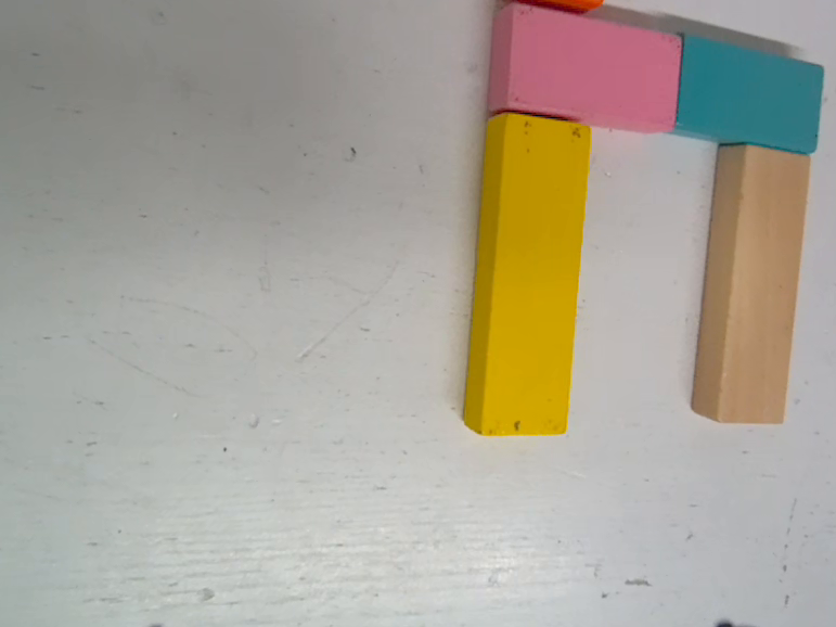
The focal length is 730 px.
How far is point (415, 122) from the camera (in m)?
0.21
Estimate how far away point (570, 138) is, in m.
0.22
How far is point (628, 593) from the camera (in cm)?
25.2
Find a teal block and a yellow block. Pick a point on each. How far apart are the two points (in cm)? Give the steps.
Teal block: pixel (746, 94), depth ≈ 23.8 cm
Yellow block: pixel (537, 153), depth ≈ 21.3 cm
Gap across the image ≈ 7.4 cm
Depth gap = 23.8 - 21.3 = 2.5 cm
Straight-line distance = √(gap across the image² + depth gap²) = √(7.4² + 2.5²) = 7.8 cm
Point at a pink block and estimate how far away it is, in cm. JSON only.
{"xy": [573, 67], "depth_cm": 21.5}
